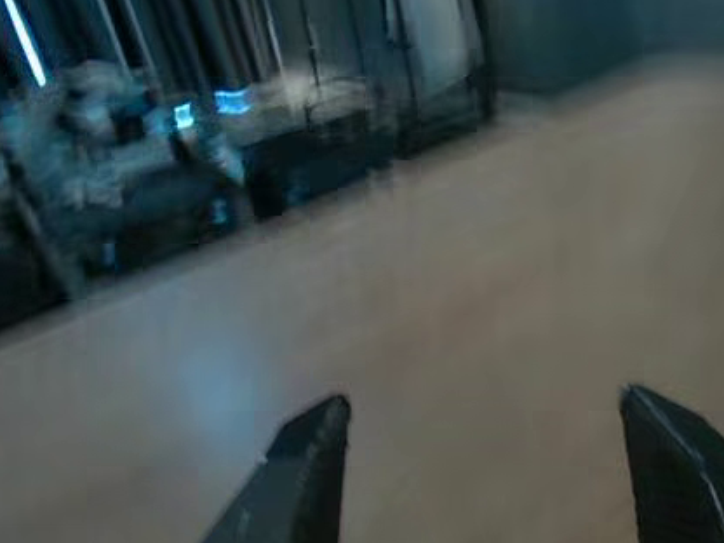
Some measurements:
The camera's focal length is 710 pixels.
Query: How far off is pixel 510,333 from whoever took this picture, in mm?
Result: Approximately 402 mm.
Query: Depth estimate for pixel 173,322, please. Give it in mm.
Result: 490 mm from the camera.
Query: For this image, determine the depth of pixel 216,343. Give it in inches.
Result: Roughly 17.8 in.
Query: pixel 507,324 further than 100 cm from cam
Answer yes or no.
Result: No
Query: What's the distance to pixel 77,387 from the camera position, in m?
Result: Looks like 0.434 m.
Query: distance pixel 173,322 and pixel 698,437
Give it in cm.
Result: 44.1 cm or so.
